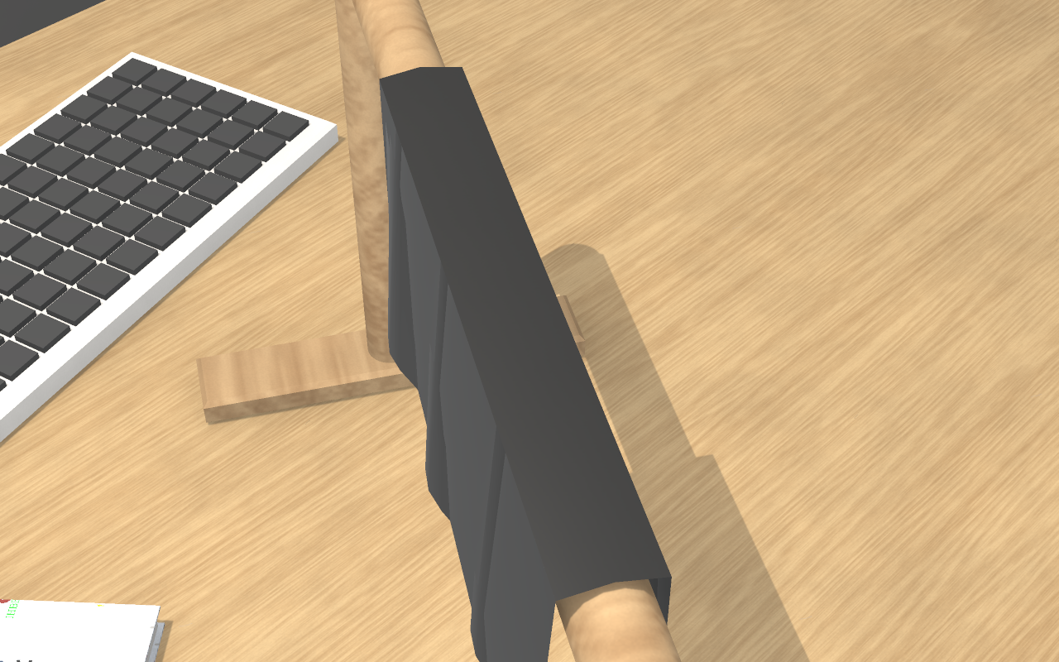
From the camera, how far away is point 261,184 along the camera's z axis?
73.8 cm

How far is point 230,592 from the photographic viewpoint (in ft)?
1.903

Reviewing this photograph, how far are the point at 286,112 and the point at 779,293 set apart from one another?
25.8cm

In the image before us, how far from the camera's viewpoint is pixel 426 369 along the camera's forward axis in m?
0.434

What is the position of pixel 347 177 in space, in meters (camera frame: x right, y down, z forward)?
(-0.088, -0.074, 0.765)

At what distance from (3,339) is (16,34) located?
524mm

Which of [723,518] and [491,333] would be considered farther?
[723,518]

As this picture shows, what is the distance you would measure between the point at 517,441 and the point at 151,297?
1.271 feet

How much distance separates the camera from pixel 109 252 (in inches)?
27.53

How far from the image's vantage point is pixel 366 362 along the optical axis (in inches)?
25.68

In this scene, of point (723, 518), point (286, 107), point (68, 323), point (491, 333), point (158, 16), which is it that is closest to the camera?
point (491, 333)

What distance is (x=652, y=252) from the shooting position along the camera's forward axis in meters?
0.723

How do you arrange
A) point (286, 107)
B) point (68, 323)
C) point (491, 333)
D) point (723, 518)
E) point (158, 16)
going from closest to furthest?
1. point (491, 333)
2. point (723, 518)
3. point (68, 323)
4. point (286, 107)
5. point (158, 16)

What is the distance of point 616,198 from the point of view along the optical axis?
2.470 feet

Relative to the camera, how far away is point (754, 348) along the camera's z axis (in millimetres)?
676

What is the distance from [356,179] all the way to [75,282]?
16.6cm

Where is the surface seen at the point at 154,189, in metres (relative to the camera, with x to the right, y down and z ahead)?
(-0.174, -0.066, 0.730)

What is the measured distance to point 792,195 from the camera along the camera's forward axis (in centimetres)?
75.4

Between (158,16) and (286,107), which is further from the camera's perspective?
(158,16)

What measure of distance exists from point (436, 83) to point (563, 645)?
223mm

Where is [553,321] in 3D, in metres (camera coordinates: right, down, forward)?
(0.006, -0.002, 0.368)

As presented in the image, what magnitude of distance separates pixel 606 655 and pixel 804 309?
41.3 centimetres
